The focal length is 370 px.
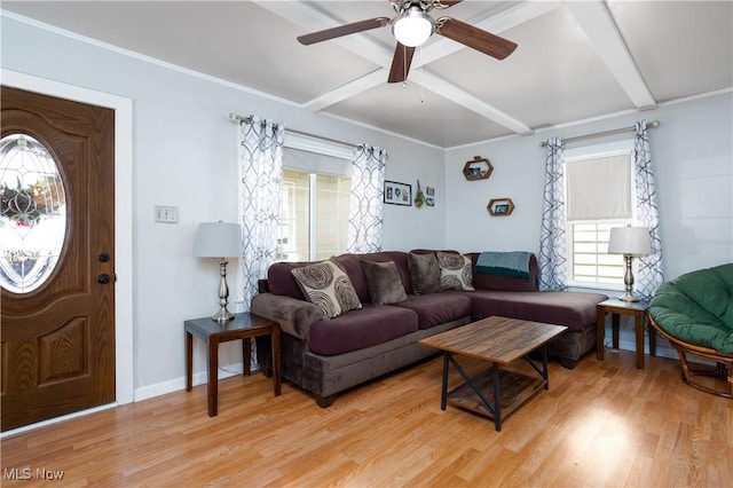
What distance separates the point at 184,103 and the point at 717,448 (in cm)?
393

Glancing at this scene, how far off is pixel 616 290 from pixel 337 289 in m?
2.97

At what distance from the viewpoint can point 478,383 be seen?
260 cm

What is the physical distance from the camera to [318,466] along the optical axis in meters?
1.83

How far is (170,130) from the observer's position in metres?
2.72

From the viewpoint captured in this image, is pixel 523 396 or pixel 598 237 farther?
pixel 598 237

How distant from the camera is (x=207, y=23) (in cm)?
220

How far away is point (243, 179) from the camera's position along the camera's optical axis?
3.07m

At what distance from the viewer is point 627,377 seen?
2947 millimetres

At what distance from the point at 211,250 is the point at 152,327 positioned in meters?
0.70

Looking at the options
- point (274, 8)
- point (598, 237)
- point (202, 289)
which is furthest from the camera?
point (598, 237)

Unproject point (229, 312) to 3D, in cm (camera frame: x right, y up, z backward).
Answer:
(-110, -55, -297)

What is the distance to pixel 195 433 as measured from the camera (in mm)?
2139

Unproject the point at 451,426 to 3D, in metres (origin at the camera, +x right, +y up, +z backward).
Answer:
(0.51, -1.08, -2.20)

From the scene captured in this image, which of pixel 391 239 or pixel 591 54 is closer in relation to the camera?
pixel 591 54

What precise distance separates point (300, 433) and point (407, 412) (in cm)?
68

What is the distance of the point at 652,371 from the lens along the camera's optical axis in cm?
306

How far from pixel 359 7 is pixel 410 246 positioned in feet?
9.99

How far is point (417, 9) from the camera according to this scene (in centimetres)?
160

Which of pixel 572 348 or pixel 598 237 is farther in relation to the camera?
pixel 598 237

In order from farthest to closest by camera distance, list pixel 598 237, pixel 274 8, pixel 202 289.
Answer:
1. pixel 598 237
2. pixel 202 289
3. pixel 274 8

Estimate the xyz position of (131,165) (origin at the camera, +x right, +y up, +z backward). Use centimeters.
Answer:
(-161, 54, -253)

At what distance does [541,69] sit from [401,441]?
2.78 meters
